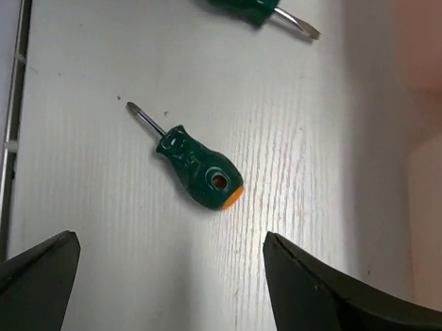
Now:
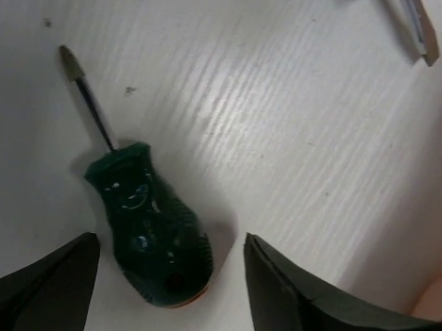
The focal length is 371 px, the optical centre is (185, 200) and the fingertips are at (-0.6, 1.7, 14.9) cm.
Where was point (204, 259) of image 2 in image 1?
[235, 174]
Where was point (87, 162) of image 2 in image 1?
[155, 146]
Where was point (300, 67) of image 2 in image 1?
[249, 70]
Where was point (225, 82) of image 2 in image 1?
[212, 93]
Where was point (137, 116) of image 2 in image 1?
[173, 123]
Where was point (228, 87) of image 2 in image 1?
[213, 94]
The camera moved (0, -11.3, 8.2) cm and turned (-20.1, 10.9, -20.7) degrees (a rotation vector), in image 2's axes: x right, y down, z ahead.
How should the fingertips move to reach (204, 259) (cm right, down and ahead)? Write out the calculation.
Match in image 1: (235, 174)
Lens distortion: small
Without the rotation = (235, 174) rotated by (20.1, -10.9, 20.7) degrees = (197, 46)
Shift in y = 46 - 259 = -213 px
Pixels from centre = 46 - 200 = -154 px
Depth = (focal length * move down - pixels from centre * move ahead) / shift = (371 * (-11.3) - (-154) * 8.2) / (-213) = (-4192.3 - (-1262.8)) / (-213) = -2929.5 / (-213) = 13.8 cm
Right of the camera = (x - centre x) * depth / focal length = (204 - 185) * 13.8 / 371 = 0.7 cm
Down from the camera = (y - centre y) * depth / focal length = (259 - 200) * 13.8 / 371 = 2.2 cm
From the fingertips = (right, down, depth) - fingertips = (0.7, 2.2, 13.8) - (-0.6, 1.7, 14.9) = (1.3, 0.5, -1.1) cm
Is that point where the fingertips would close? yes
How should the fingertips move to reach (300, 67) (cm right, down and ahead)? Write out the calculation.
Match in image 1: (249, 70)
Lens distortion: small
Without the rotation = (249, 70) rotated by (20.1, -10.9, 20.7) degrees = (259, -68)
Shift in y = -68 - 67 = -135 px
Pixels from centre = -68 - 200 = -268 px
Depth = (focal length * move down - pixels from centre * move ahead) / shift = (371 * (-11.3) - (-268) * 8.2) / (-135) = (-4192.3 - (-2197.6)) / (-135) = -1994.7 / (-135) = 14.8 cm
Right of the camera = (x - centre x) * depth / focal length = (300 - 185) * 14.8 / 371 = 4.6 cm
Down from the camera = (y - centre y) * depth / focal length = (67 - 200) * 14.8 / 371 = -5.3 cm
From the fingertips = (right, down, depth) - fingertips = (4.6, -5.3, 14.8) - (-0.6, 1.7, 14.9) = (5.2, -7.0, -0.1) cm
Is that point where the fingertips would close? no
